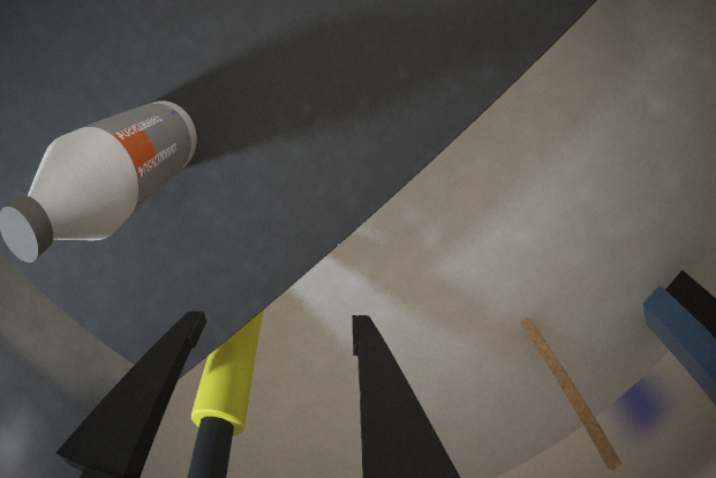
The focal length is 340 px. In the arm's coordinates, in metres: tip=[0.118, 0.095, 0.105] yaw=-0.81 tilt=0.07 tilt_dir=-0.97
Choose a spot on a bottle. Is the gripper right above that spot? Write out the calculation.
Bottle: pixel (98, 178)
Going straight down, the gripper lands at: (297, 177)
Gap right in the picture ≈ -0.096 m
Gap up in the picture ≈ 0.057 m
Picture right, in the arm's axes = (cos(yaw), sin(yaw)) = (cos(-0.81), sin(-0.81)) = (0.689, -0.724)
Picture up, in the arm's axes = (-sin(yaw), cos(yaw)) = (0.724, 0.689)
Move = gap right × picture right + gap up × picture up = -0.096 × (0.689, -0.724) + 0.057 × (0.724, 0.689) = (-0.025, 0.109) m
Goal = tip + move = (0.118, 0.095) + (-0.025, 0.109) = (0.093, 0.204) m
Length of the move = √((-0.025)² + 0.109²) = 0.112 m
Lined up (within 0.02 m)? 0.112 ≥ 0.02, so no
